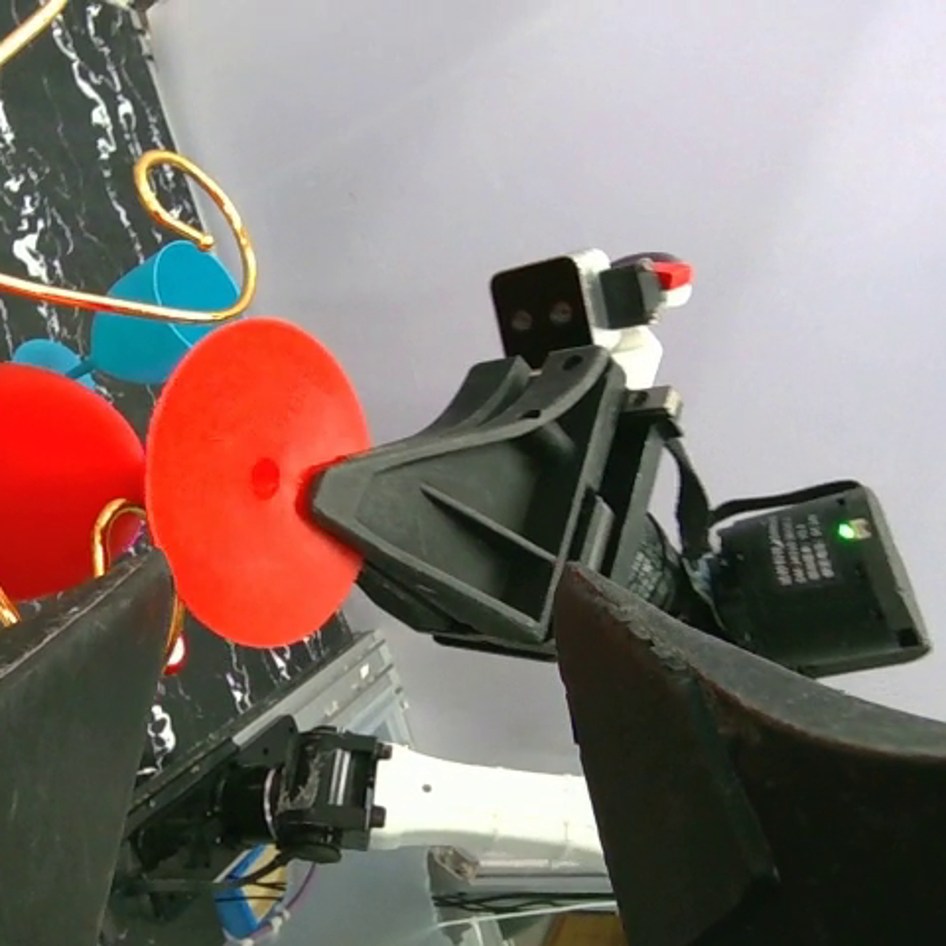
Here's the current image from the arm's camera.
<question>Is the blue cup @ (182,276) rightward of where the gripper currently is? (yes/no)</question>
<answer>no</answer>
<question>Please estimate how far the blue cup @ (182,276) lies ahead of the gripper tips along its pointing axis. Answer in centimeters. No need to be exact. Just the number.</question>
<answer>36</answer>
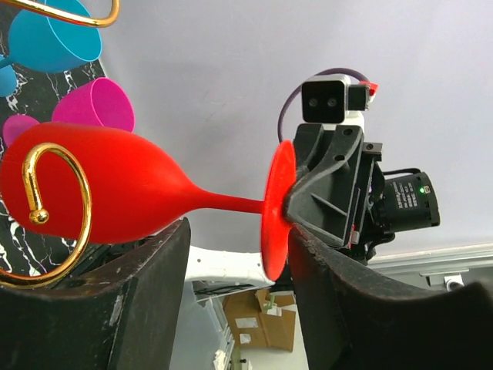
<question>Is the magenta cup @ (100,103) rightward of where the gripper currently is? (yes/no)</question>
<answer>no</answer>
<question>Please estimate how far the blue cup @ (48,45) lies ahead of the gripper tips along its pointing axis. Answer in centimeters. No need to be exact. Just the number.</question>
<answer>26</answer>
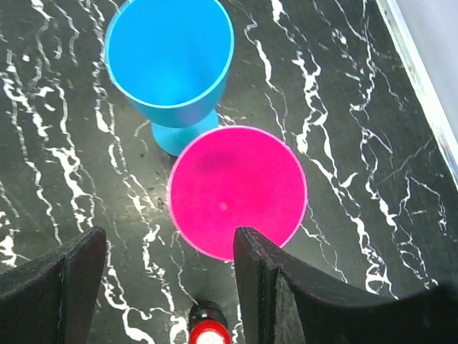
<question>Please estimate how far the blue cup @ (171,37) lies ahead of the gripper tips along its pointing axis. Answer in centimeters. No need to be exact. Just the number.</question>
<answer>18</answer>
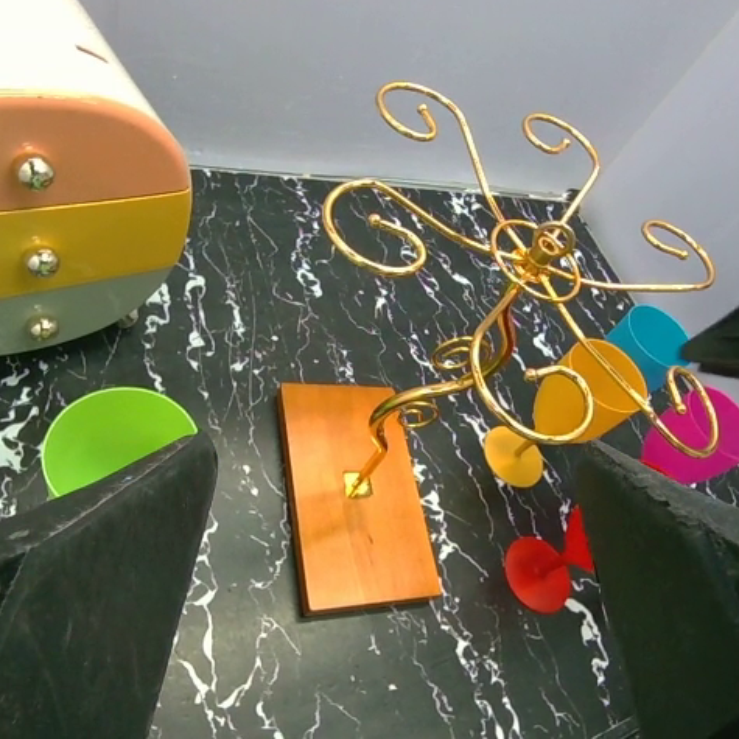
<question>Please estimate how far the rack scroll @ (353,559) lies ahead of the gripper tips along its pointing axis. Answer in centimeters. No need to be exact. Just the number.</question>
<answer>12</answer>
